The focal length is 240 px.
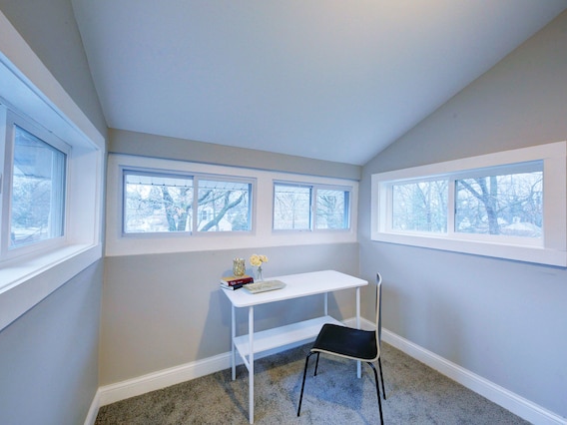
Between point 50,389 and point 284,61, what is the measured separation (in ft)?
6.59

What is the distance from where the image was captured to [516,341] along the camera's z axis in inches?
69.7

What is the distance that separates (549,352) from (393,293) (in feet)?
3.58

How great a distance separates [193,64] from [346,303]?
2.72m

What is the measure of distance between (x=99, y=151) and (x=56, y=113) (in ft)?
1.87

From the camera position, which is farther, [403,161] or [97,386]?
[403,161]

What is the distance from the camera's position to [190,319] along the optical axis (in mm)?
1950

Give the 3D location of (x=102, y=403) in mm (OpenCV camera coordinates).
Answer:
(-1283, 1348, 1634)

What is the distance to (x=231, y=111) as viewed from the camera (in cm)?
177

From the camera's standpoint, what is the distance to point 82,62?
1155 millimetres

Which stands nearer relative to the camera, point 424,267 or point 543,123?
point 543,123

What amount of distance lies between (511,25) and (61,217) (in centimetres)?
300

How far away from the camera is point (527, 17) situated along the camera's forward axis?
1.60 m

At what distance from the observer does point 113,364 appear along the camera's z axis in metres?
1.69

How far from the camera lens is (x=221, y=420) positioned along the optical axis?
5.13ft

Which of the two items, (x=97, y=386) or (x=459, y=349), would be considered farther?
(x=459, y=349)

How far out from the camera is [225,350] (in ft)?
6.86

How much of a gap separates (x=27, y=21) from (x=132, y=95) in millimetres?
837

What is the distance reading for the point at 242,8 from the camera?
1.21m

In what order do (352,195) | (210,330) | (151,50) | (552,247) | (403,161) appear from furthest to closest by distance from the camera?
1. (352,195)
2. (403,161)
3. (210,330)
4. (552,247)
5. (151,50)

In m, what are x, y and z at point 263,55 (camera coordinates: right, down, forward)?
(-0.13, -0.95, 1.46)

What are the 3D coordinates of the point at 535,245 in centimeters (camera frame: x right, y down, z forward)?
(173, 23, 176)

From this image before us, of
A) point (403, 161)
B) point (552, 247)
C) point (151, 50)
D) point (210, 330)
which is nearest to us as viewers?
point (151, 50)
